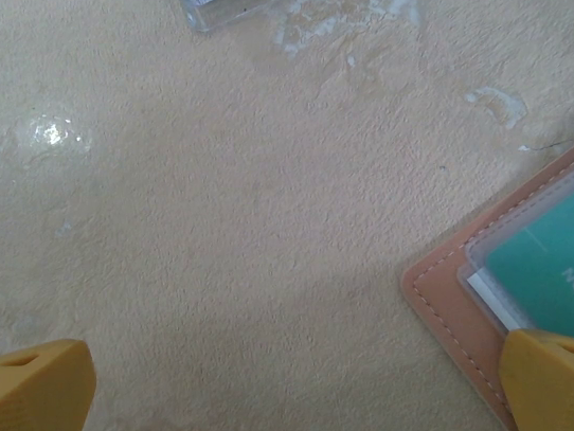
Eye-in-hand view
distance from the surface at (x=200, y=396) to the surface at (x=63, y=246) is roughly 5.9 centimeters
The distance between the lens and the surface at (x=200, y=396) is 10.8 centimeters.
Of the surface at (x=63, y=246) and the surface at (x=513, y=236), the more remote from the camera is the surface at (x=63, y=246).
